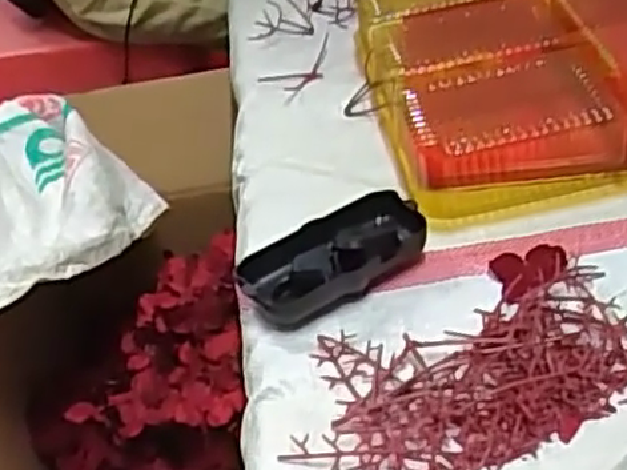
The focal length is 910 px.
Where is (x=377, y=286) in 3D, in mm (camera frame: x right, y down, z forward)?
(37, 30, 528)

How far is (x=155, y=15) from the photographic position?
1.074 metres

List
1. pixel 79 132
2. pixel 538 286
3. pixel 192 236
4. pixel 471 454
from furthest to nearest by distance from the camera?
pixel 192 236 > pixel 79 132 > pixel 538 286 > pixel 471 454

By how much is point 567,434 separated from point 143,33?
826 mm

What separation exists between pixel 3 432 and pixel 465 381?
550mm

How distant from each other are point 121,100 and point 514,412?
70.3cm

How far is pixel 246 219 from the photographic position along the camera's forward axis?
59.1 centimetres

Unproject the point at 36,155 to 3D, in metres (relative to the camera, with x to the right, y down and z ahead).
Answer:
(-0.277, -0.080, 0.925)

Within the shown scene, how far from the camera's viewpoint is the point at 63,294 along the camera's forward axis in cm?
110.7

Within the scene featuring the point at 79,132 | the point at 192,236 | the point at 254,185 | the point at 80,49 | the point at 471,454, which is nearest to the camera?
the point at 471,454

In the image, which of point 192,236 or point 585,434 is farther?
point 192,236

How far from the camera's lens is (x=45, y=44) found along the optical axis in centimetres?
114.6

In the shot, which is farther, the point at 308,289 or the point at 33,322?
the point at 33,322

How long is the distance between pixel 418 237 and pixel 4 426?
506 mm

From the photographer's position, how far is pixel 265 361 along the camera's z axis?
48.1 centimetres

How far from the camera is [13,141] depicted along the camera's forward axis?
0.903 m

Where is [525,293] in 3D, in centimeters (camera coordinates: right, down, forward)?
(11.2, 3.1, 47.6)

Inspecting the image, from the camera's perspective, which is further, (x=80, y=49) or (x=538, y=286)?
(x=80, y=49)

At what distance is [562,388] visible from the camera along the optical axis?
435 mm

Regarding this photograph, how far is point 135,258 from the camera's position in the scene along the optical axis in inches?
43.43

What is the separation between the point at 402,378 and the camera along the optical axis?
45.7 cm

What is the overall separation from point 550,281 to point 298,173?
7.80 inches

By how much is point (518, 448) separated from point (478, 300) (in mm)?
95
